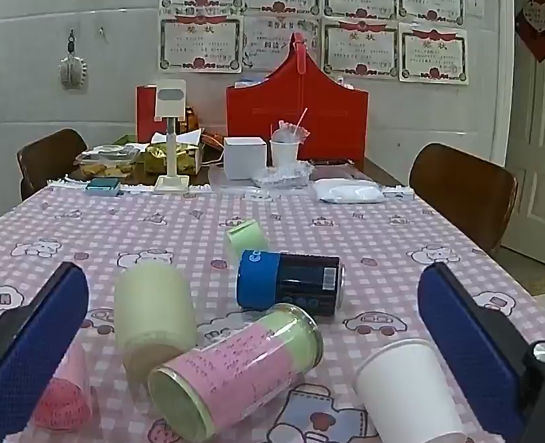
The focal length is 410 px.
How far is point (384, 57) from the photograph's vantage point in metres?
1.30

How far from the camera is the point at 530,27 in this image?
1.84 meters

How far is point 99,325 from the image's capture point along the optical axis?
1.343 ft

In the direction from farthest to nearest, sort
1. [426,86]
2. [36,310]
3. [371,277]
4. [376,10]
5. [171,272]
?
[426,86] → [376,10] → [371,277] → [171,272] → [36,310]

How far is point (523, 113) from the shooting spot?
6.713 feet

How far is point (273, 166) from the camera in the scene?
1.01 metres

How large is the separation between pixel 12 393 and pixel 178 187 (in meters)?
0.83

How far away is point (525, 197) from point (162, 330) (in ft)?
8.02

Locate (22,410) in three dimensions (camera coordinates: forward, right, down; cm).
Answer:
(7.3, -5.4, 4.5)

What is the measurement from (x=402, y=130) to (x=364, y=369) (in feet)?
4.05

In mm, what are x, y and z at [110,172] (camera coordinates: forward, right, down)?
(949, -394, -111)

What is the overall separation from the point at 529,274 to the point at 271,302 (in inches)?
84.14

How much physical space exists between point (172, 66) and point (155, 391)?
1193 mm

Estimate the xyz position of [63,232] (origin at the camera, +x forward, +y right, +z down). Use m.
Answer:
(0.615, -0.339, 0.028)

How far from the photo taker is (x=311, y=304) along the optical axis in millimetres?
435

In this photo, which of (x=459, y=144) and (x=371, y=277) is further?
(x=459, y=144)

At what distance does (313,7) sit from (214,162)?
2.054 ft

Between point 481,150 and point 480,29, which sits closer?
point 480,29

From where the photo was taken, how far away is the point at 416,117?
1381mm

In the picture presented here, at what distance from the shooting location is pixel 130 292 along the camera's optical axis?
35.9 centimetres

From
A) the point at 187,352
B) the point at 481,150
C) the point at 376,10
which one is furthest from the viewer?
the point at 481,150

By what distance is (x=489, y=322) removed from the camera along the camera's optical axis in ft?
0.28
